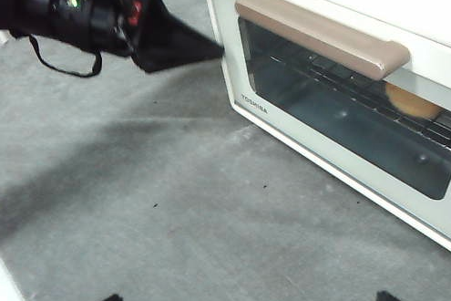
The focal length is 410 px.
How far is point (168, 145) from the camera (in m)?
0.50
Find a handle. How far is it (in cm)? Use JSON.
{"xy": [374, 57], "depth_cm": 24.0}
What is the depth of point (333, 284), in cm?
36.7
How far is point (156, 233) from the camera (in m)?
0.42
